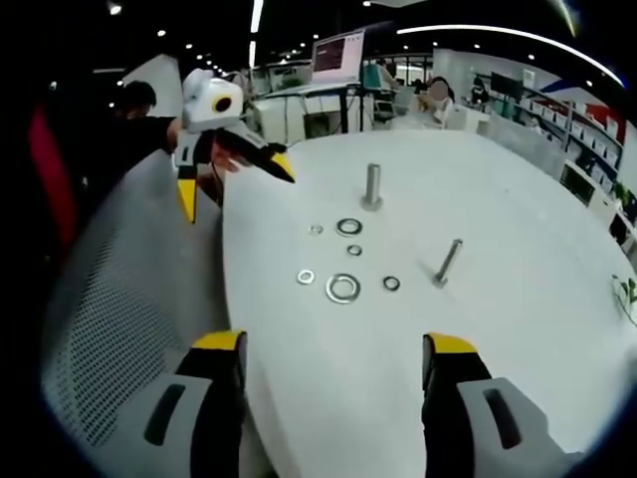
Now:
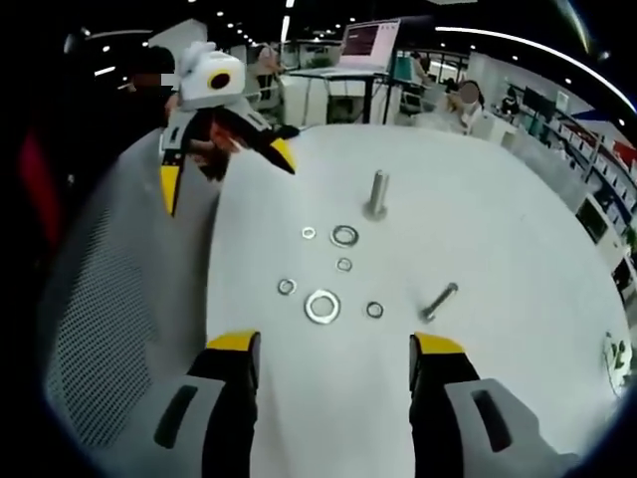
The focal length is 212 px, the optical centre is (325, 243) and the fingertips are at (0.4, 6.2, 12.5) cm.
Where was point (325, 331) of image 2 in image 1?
[350, 308]
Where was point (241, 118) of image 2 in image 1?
[241, 137]
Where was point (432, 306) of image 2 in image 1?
[442, 269]
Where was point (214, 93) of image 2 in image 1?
[218, 115]
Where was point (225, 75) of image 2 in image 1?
[227, 98]
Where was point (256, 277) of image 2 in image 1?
[274, 274]
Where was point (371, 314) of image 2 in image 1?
[388, 287]
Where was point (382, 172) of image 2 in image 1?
[375, 165]
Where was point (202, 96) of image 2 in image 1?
[208, 118]
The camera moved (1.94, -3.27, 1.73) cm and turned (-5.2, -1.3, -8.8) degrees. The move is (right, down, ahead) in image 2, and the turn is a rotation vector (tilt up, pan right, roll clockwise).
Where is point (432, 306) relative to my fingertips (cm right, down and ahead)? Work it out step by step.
Match in image 1: (442, 269)
Lens distortion: too large to triangulate
Estimated depth ~ 17.4 cm
Right of the camera ~ 10.0 cm
Down from the camera ~ 5.9 cm
Offset = (right, down, depth) - fingertips = (10.0, 5.9, 17.4) - (0.4, 6.2, 12.5) = (9.6, -0.3, 4.9) cm
If I closed now, would that point be between the fingertips? no
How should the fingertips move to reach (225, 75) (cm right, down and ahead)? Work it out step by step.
Match in image 1: (227, 98)
Lens distortion: too large to triangulate
Estimated depth ~ 14.9 cm
Right of the camera ~ -10.5 cm
Down from the camera ~ -17.6 cm
Offset = (right, down, depth) - fingertips = (-10.5, -17.6, 14.9) - (0.4, 6.2, 12.5) = (-10.9, -23.8, 2.4) cm
If I closed now, would that point be between the fingertips? no
